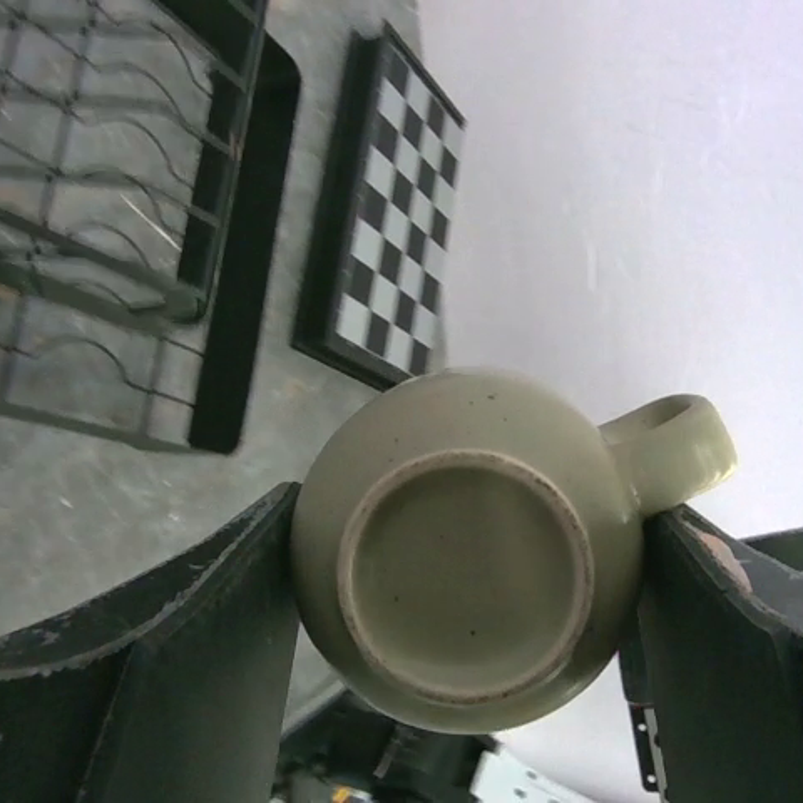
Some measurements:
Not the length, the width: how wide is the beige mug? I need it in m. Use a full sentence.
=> The beige mug has a width of 0.056m.
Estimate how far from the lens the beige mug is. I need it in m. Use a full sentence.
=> The beige mug lies at roughly 0.112m from the camera.
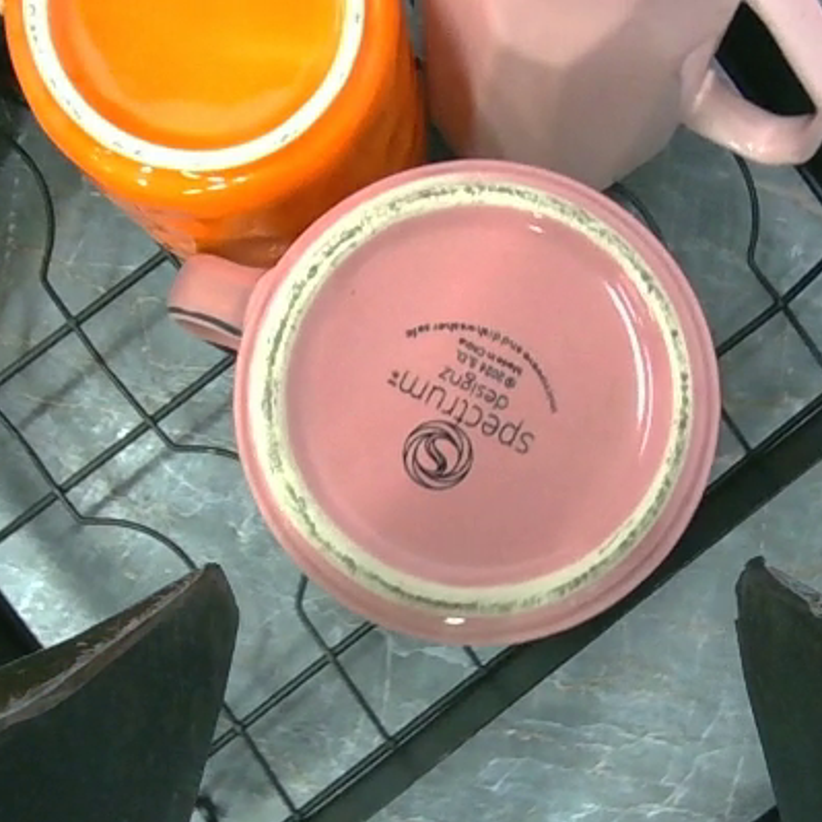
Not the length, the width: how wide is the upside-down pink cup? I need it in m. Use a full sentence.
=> The upside-down pink cup has a width of 0.083m.
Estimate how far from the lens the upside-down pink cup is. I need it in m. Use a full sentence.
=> The upside-down pink cup lies at roughly 0.160m from the camera.
